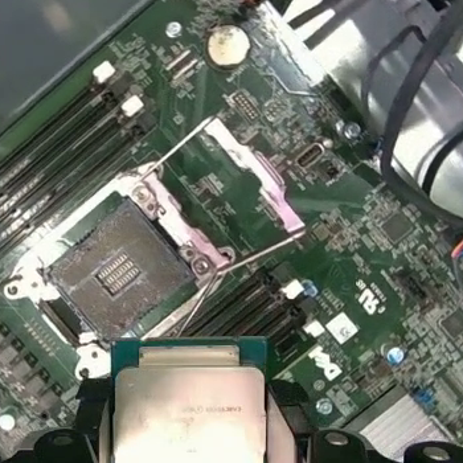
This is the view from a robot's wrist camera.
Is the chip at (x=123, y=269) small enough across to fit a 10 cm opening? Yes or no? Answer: yes
